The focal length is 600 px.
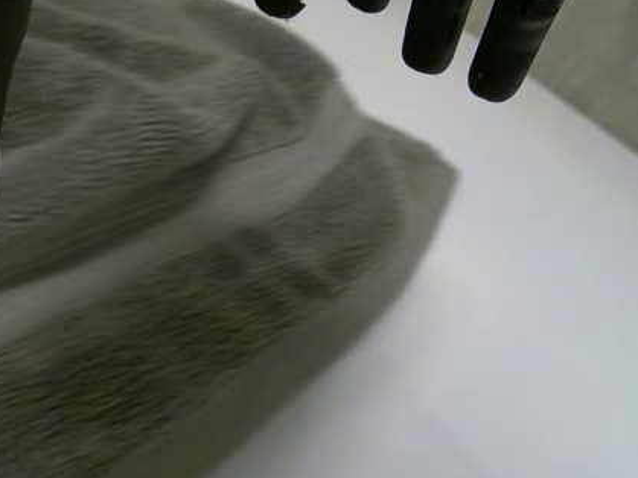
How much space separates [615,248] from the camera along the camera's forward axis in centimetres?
50.1

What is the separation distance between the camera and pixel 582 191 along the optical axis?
548mm

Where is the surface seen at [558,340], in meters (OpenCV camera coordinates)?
(0.148, 0.063, 0.395)

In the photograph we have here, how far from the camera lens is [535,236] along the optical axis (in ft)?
1.53

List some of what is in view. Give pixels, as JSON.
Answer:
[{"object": "ribbed hem", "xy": [154, 256]}]

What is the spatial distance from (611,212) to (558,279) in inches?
5.60

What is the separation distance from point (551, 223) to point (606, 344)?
0.11 metres

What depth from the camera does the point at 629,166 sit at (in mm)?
629

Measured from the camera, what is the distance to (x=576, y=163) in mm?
584

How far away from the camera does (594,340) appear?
0.41 metres

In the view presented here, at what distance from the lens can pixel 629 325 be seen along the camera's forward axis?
17.20 inches

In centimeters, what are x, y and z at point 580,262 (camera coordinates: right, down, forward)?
(19.3, 1.7, 46.8)

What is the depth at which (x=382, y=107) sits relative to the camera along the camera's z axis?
0.51 metres
